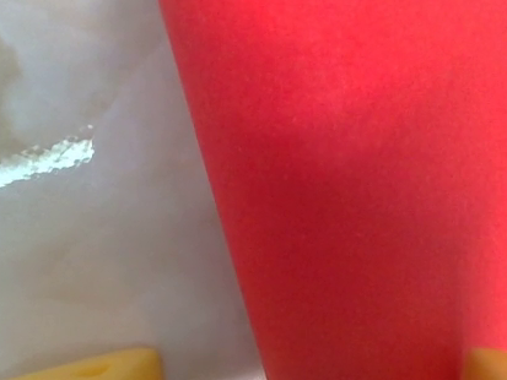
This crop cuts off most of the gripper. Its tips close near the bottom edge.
Q1. Please give the horizontal and the vertical move that line up the jaws with the red paper at (382, 48).
A1. Needs 0.5 in right and 2.2 in up to point at the red paper at (382, 48).

Q2. Please estimate how far the red paper at (382, 48) lies ahead of the gripper tips along its pointing axis.
A2. I'd say 0.9 in.

